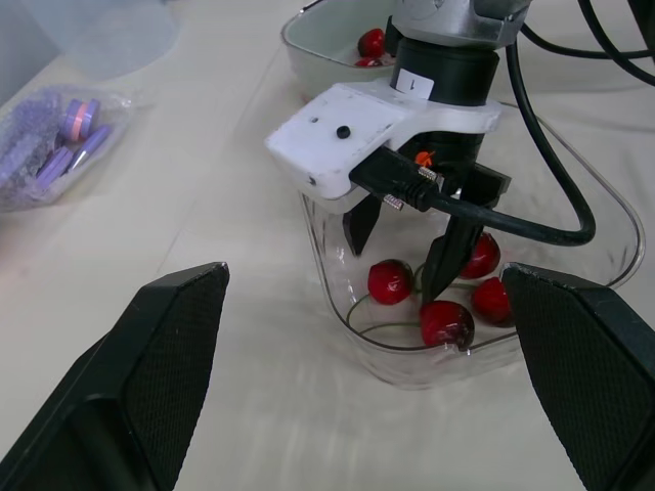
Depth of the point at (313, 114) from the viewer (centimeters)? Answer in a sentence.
Relative to the camera, the point at (313, 114) sits at a depth of 17.9 cm.
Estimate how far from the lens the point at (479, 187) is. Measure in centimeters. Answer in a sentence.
Along the camera's viewing axis, the point at (479, 187) is 20.9 cm out.
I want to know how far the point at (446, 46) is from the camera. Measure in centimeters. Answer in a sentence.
The point at (446, 46) has a depth from the camera of 17.1 cm.
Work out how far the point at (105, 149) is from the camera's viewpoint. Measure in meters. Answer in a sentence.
Measured from the camera, the point at (105, 149) is 0.448 m away.
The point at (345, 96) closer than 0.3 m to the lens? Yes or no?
yes
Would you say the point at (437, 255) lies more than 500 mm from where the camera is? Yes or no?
no
